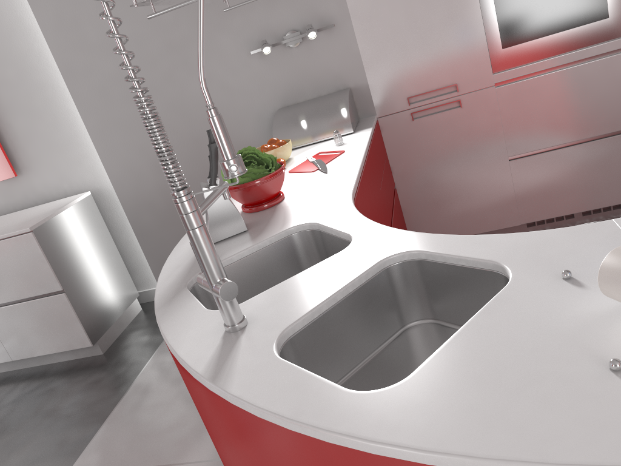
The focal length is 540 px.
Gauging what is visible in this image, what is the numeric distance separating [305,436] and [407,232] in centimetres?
64

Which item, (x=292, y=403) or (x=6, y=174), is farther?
(x=6, y=174)

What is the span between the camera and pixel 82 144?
11.3 ft

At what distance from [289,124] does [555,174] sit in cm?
140

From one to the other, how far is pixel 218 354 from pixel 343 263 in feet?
1.21

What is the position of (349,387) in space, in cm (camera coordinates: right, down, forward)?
(8, 32, 112)

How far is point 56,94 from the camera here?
3.32 m

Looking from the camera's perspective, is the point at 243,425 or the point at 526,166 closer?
the point at 243,425

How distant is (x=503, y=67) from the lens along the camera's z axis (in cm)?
263

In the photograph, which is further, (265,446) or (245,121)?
(245,121)

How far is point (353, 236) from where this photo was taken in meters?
1.38

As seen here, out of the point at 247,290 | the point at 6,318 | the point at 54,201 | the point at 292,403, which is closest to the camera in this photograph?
the point at 292,403

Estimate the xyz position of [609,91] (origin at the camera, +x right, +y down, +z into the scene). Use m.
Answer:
(1.44, -0.68, 2.59)

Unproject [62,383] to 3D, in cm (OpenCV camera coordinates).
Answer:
(-143, 86, 309)

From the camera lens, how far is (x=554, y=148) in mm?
2754

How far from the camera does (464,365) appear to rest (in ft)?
2.59

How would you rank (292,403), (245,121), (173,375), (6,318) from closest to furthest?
(292,403), (173,375), (245,121), (6,318)

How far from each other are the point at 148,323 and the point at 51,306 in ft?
1.98

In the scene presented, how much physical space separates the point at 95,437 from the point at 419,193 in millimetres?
2031

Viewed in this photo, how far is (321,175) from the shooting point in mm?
2043

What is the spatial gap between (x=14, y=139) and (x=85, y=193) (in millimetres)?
610

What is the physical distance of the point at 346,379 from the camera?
1.15m

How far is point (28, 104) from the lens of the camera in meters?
3.38
